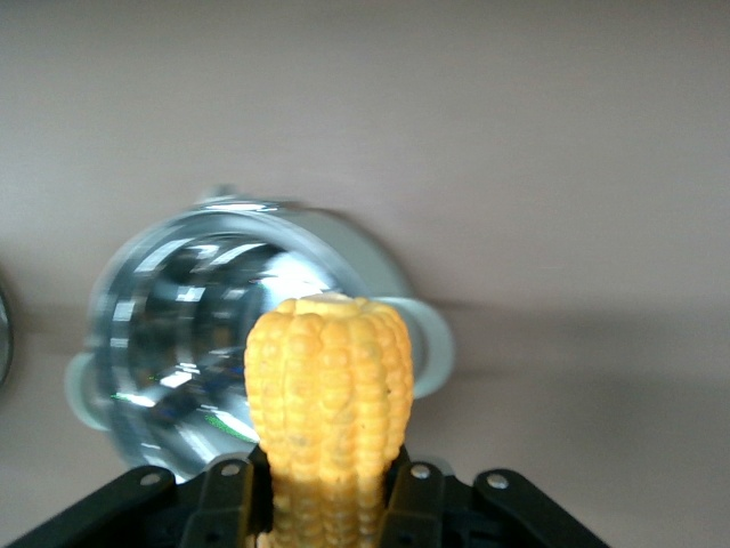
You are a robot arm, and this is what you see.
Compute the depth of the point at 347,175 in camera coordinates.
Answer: The camera is 41.2 centimeters from the point at 347,175.
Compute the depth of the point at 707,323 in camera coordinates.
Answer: The camera is 35.3 centimeters from the point at 707,323.
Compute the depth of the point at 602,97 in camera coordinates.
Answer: The camera is 35.8 centimeters from the point at 602,97.
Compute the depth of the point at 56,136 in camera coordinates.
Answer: The camera is 48.8 centimeters from the point at 56,136.
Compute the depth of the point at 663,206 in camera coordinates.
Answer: The camera is 35.4 centimeters from the point at 663,206.
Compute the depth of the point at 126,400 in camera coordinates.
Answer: The camera is 37.4 centimeters from the point at 126,400.
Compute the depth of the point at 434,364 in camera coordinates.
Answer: Somewhere near 37.1 centimeters.
